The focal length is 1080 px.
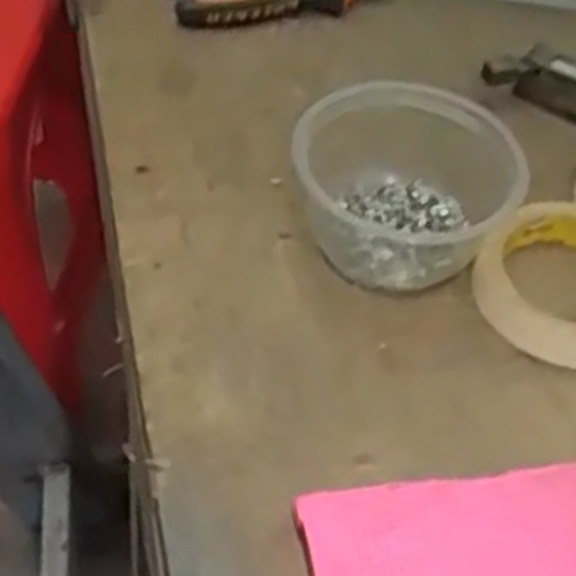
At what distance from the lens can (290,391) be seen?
0.51 meters

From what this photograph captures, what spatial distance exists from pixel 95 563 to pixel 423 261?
26.31 inches

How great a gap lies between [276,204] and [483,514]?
208mm

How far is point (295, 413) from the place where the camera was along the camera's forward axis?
1.649 feet

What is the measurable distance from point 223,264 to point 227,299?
2.1 cm

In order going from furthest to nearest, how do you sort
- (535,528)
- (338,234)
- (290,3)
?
(290,3) > (338,234) > (535,528)

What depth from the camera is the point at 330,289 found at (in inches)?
21.91

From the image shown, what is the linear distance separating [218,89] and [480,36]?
18.5 centimetres

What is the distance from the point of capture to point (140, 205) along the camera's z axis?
0.58 m

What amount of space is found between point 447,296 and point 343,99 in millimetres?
114

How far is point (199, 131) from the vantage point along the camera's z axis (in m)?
0.61

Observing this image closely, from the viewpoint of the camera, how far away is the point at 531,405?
1.706 feet

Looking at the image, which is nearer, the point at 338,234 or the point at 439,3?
the point at 338,234

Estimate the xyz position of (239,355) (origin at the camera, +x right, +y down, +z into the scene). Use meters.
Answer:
(-0.024, 0.033, 0.522)

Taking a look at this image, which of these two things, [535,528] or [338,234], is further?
[338,234]

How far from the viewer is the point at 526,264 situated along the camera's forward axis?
1.926 feet

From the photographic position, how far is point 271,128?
0.62 meters

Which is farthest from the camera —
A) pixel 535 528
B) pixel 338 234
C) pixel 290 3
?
pixel 290 3

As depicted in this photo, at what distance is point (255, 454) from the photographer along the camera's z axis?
485mm

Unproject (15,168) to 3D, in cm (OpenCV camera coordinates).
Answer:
(-25.8, -11.3, 102.4)

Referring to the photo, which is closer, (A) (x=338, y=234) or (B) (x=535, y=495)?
(B) (x=535, y=495)

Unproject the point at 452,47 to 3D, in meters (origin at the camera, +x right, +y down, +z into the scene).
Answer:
(0.106, -0.154, 0.706)

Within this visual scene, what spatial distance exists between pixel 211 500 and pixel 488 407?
5.66 inches
